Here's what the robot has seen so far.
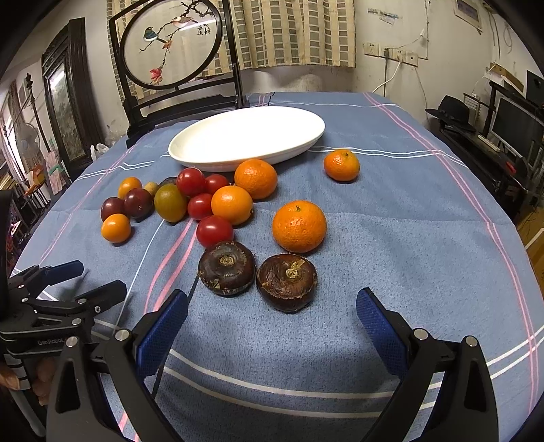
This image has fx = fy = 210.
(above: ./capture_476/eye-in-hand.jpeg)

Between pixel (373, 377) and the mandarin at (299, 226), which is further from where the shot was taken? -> the mandarin at (299, 226)
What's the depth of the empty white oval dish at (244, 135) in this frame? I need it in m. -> 0.349 metres
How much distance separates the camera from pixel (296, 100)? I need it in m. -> 0.532 metres
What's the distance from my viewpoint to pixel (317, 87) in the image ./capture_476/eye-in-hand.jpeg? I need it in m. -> 0.953 metres
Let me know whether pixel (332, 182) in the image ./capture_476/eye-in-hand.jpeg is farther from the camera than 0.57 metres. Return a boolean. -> false
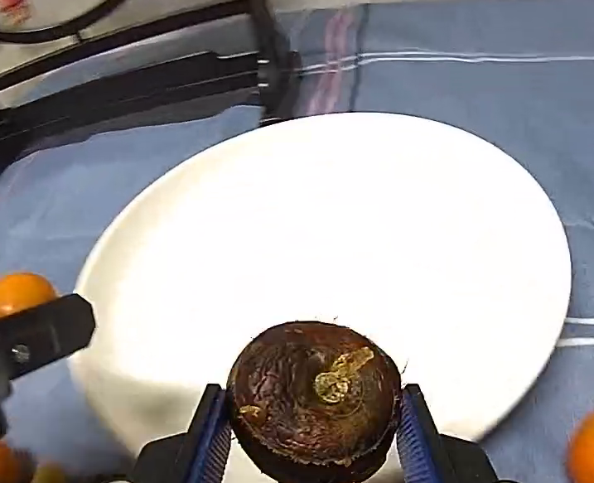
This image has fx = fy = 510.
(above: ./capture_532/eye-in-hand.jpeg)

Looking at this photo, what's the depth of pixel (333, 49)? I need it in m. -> 0.504 metres
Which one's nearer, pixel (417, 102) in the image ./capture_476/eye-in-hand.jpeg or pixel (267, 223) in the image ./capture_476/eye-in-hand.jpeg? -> pixel (267, 223) in the image ./capture_476/eye-in-hand.jpeg
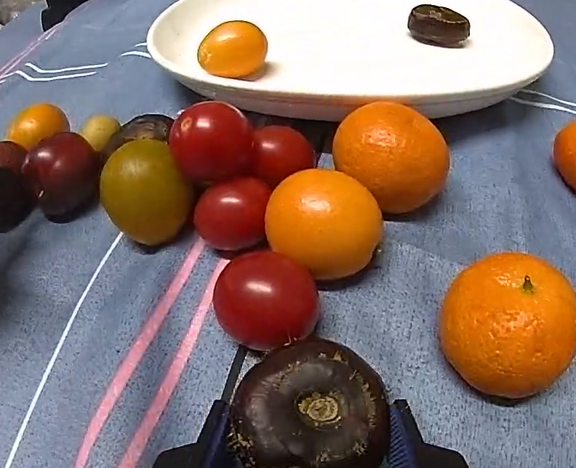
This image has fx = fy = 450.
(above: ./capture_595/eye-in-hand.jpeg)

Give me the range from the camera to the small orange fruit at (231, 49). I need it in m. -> 0.228 metres
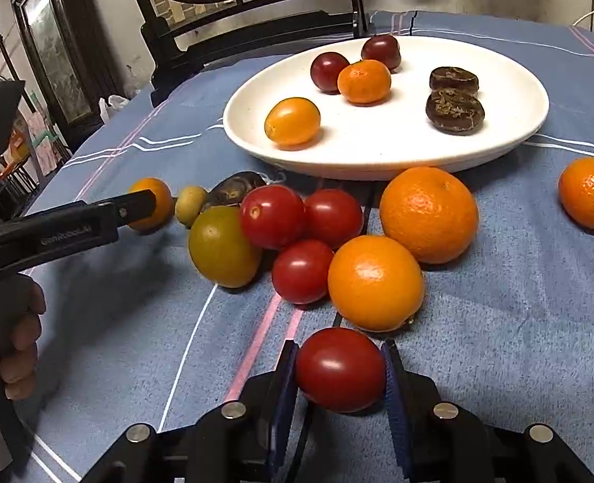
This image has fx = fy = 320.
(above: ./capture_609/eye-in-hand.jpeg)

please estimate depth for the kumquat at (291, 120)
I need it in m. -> 0.204 metres
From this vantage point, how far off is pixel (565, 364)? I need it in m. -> 0.090 metres
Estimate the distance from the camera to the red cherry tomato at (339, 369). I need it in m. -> 0.097 metres
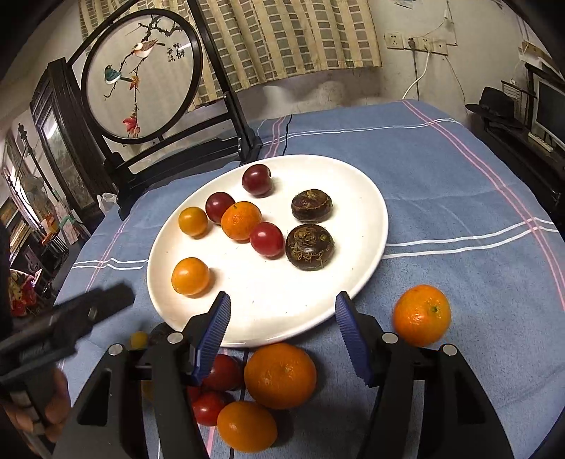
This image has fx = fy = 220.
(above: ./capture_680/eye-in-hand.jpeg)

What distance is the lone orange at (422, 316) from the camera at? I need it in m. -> 0.111 metres
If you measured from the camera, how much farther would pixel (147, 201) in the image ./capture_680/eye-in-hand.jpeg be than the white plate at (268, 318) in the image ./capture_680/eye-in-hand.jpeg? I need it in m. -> 0.246 metres
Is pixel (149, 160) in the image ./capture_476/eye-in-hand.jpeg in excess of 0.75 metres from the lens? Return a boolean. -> false
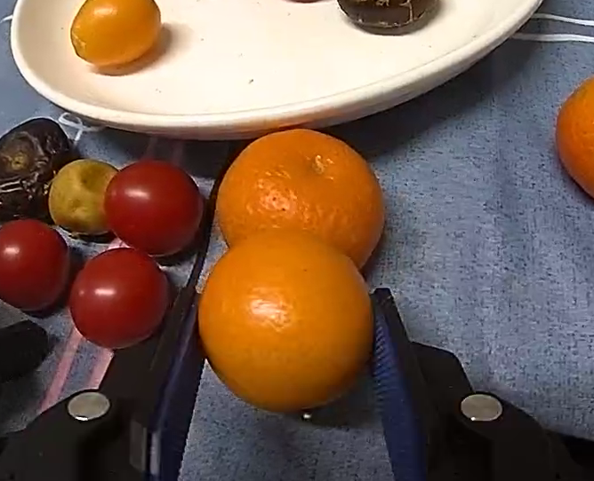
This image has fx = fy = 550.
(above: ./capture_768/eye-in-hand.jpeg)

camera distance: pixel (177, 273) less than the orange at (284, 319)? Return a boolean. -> false
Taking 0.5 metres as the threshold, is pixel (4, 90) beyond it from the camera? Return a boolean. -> false
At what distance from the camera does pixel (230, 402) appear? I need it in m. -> 0.146 metres
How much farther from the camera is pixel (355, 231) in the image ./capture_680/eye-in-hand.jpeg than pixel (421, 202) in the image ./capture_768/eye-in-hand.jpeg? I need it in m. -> 0.031 metres
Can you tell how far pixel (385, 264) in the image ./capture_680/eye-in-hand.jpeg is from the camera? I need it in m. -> 0.176 metres
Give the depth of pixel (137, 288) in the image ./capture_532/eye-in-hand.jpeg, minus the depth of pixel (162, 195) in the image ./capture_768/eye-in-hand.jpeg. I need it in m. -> 0.132 metres
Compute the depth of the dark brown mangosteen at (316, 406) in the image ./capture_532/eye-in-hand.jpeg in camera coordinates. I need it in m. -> 0.108 metres
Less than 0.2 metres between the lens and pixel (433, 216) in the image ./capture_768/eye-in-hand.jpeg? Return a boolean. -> true
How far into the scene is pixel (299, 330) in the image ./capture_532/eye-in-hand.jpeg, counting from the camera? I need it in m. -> 0.121 metres
